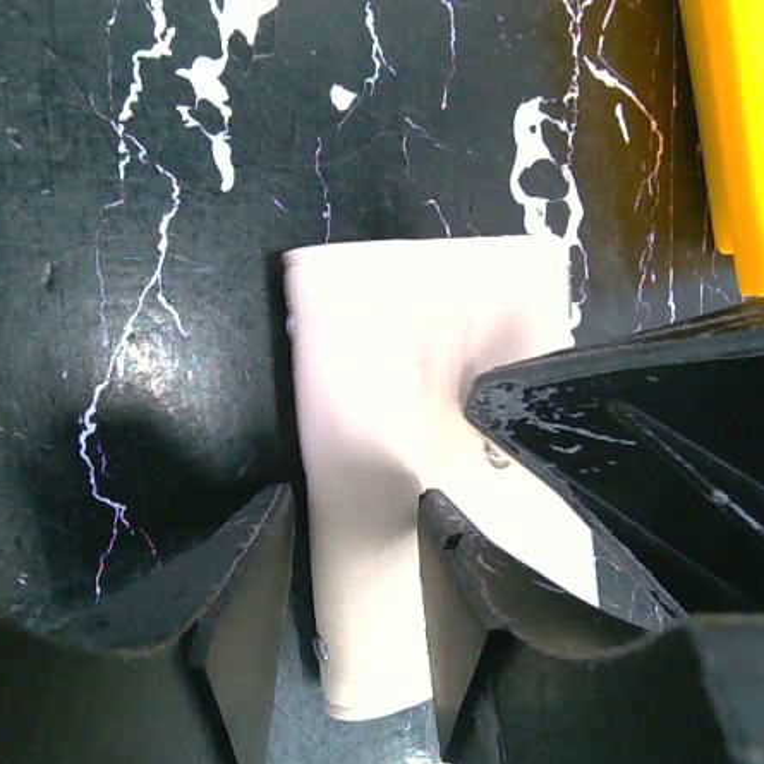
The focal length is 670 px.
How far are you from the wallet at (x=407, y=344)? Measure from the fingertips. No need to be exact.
4 centimeters
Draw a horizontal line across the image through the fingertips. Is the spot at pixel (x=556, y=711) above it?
no
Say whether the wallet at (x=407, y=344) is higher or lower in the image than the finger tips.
higher
